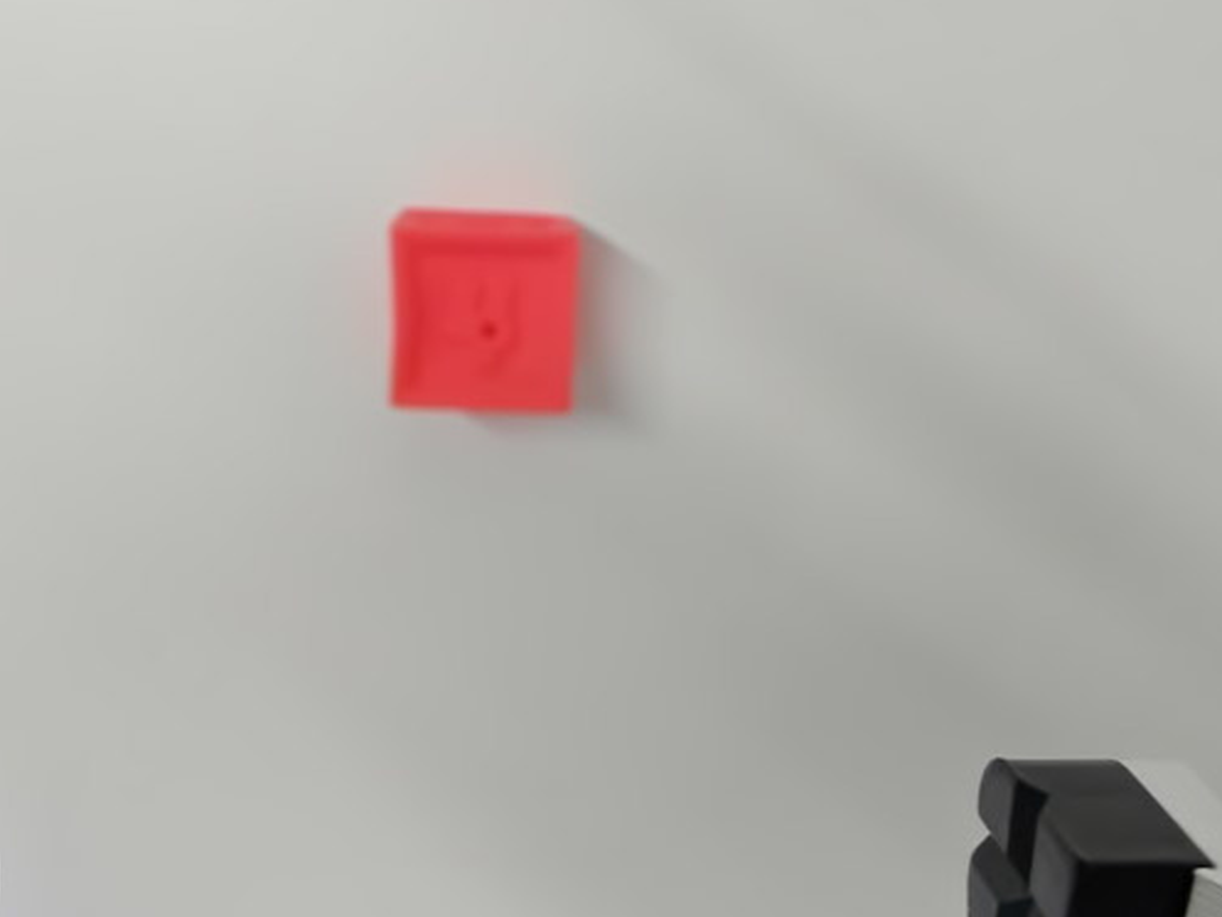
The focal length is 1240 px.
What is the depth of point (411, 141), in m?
0.388
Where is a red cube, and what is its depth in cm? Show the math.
Position in the image: (485, 281)
Edges: (479, 408), (488, 214)
Span in pixels = sqrt((488 - 479)^2 + (408 - 214)^2) = 194 px
Actual span ≈ 5.7 cm
Depth = focal length * actual span / span in pixels = 1240 * 5.7 / 194 = 36.4 cm
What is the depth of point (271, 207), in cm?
39.3
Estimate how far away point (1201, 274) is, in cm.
40.1
